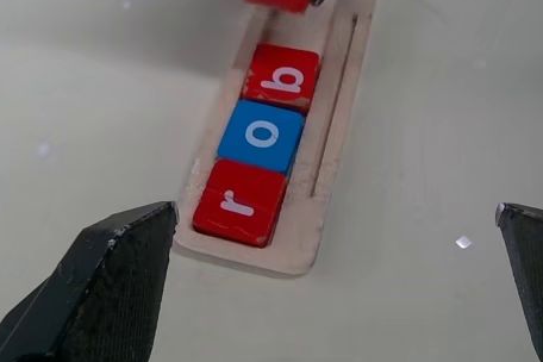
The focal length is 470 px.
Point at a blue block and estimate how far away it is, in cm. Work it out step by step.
Location: (262, 136)
Edges: (228, 126), (297, 145)
Span in the image = sqrt((297 - 228)^2 + (145 - 126)^2) = 72 px
Real span: about 3.1 cm
Distance = focal length * real span / span in the image = 470 * 3.1 / 72 = 20.2 cm
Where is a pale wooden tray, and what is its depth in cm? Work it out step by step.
Location: (334, 29)
Edges: (218, 97), (346, 129)
Span in the image = sqrt((346 - 218)^2 + (129 - 97)^2) = 132 px
Real span: about 6.0 cm
Distance = focal length * real span / span in the image = 470 * 6.0 / 132 = 21.4 cm
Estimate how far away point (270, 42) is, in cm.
22.9
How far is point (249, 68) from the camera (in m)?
0.217
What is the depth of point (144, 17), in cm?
23.8
